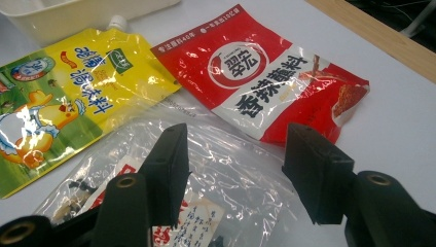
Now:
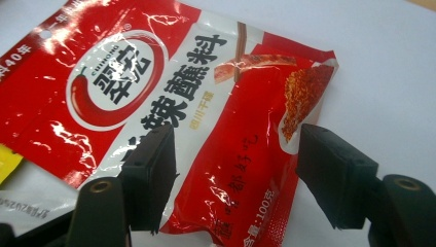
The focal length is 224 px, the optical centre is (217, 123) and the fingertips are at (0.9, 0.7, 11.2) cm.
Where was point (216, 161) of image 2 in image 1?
[293, 116]
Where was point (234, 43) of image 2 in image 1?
[312, 64]
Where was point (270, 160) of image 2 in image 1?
[326, 121]
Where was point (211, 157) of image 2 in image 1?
[290, 114]
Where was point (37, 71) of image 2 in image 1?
[196, 47]
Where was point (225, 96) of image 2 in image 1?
[303, 87]
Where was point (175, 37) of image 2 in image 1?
[274, 53]
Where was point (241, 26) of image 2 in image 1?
[316, 57]
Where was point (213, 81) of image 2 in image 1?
[298, 79]
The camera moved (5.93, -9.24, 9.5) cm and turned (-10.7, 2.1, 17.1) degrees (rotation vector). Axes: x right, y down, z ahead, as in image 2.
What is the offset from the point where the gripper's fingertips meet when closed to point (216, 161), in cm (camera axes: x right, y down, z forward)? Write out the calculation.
Same point in image 1: (293, 116)
Lens distortion: small
With the camera's turn undone = (293, 116) rotated by (10.7, -2.1, -17.1) degrees = (275, 53)
Parallax in y = 53 - 161 = -108 px
Pixels from centre = 53 - 123 = -70 px
Depth = (focal length * move down - pixels from centre * move ahead) / parallax = (224 * (-9.24) - (-70) * 9.5) / (-108) = (-2069.76 - (-665)) / (-108) = -1404.76 / (-108) = 13.0 cm
Right of the camera = (x - centre x) * depth / focal length = (216 - 217) * 13.0 / 224 = -0.1 cm
Down from the camera = (y - centre y) * depth / focal length = (161 - 123) * 13.0 / 224 = 2.2 cm
Offset = (right, down, depth) - fingertips = (-0.1, 2.2, 13.0) - (0.9, 0.7, 11.2) = (-1.0, 1.5, 1.8) cm
If I closed now, would that point be between the fingertips? no
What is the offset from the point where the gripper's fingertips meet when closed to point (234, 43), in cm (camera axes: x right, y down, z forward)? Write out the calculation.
Same point in image 1: (312, 64)
Lens distortion: small
With the camera's turn undone = (312, 64) rotated by (10.7, -2.1, -17.1) degrees = (281, -9)
Parallax in y = -9 - 43 = -52 px
Pixels from centre = -9 - 123 = -132 px
Depth = (focal length * move down - pixels from centre * move ahead) / parallax = (224 * (-9.24) - (-132) * 9.5) / (-52) = (-2069.76 - (-1254)) / (-52) = -815.76 / (-52) = 15.7 cm
Right of the camera = (x - centre x) * depth / focal length = (234 - 217) * 15.7 / 224 = 1.2 cm
Down from the camera = (y - centre y) * depth / focal length = (43 - 123) * 15.7 / 224 = -5.6 cm
Offset = (right, down, depth) - fingertips = (1.2, -5.6, 15.7) - (0.9, 0.7, 11.2) = (0.3, -6.3, 4.5) cm
If I closed now, would that point be between the fingertips? no
